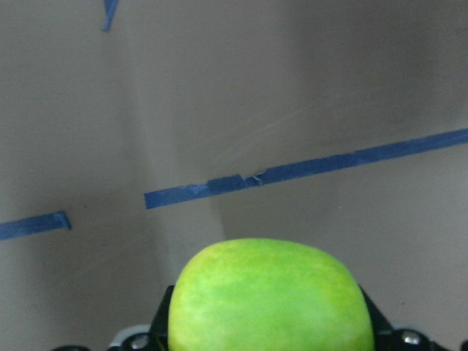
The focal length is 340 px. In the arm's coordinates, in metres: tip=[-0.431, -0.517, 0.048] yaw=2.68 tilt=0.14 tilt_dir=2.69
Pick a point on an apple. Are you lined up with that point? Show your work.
Apple: pixel (247, 294)
Spot straight below the gripper: (243, 256)
Offset right in the image ≈ -0.010 m
Offset up in the image ≈ 0.016 m (measured in the arm's xy plane; from this camera angle, the point appears below the landing spot)
Image right, in the arm's axes = (cos(yaw), sin(yaw)) = (cos(2.68), sin(2.68)) = (-0.895, 0.445)
Image up, in the arm's axes = (-sin(yaw), cos(yaw)) = (-0.445, -0.895)
Move = offset right × image right + offset up × image up = -0.010 × (-0.895, 0.445) + 0.016 × (-0.445, -0.895) = (0.002, -0.019) m
Target = tip + move = (-0.431, -0.517) + (0.002, -0.019) = (-0.429, -0.536) m
Length of the move = √(0.002² + (-0.019)²) = 0.019 m
Lined up (within 0.02 m)? 0.019 < 0.02, so yes
